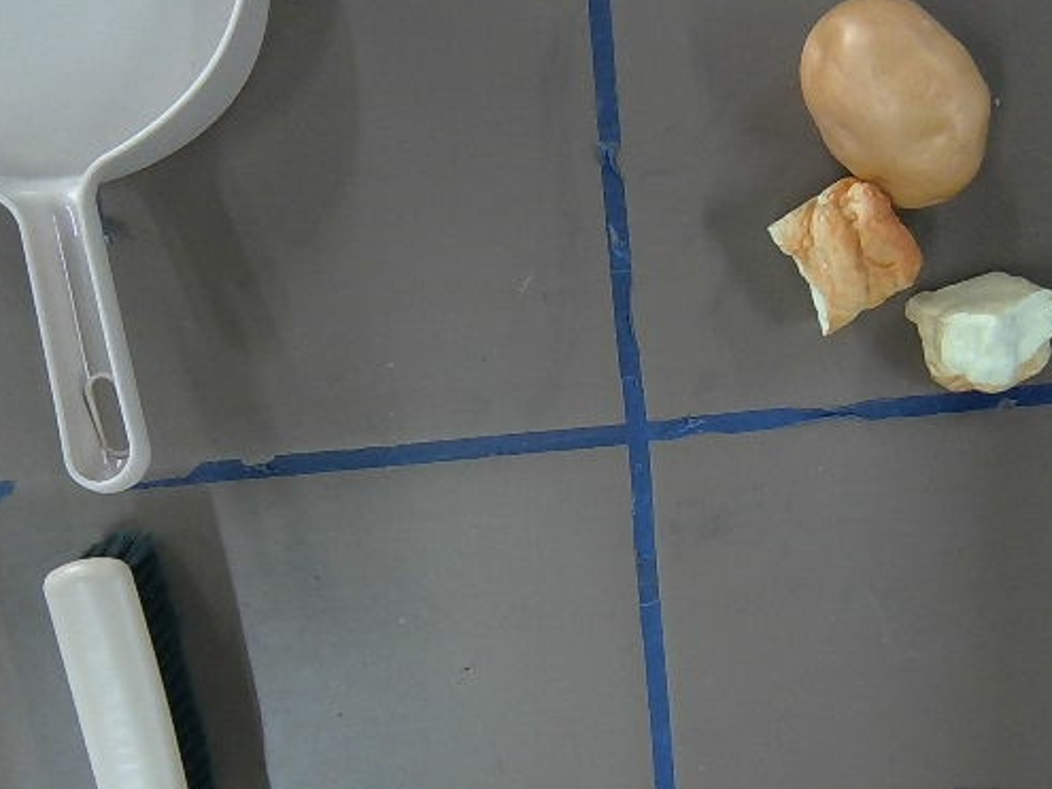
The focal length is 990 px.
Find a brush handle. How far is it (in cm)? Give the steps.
Location: (92, 596)
Opposite edges: (91, 756), (173, 734)
Span in pixels = sqrt((173 - 91)**2 + (756 - 734)**2) = 85 px
Physical span ~ 3.7 cm
Distance = focal length * physical span / span in pixels = 990 * 3.7 / 85 = 43.1 cm
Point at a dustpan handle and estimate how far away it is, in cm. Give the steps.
Location: (98, 409)
Opposite edges: (51, 191), (115, 491)
Span in pixels = sqrt((115 - 51)**2 + (491 - 191)**2) = 307 px
Physical span ~ 12.7 cm
Distance = focal length * physical span / span in pixels = 990 * 12.7 / 307 = 41.0 cm
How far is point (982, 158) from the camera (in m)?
0.43
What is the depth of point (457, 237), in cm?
46.2
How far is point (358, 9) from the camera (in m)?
0.45
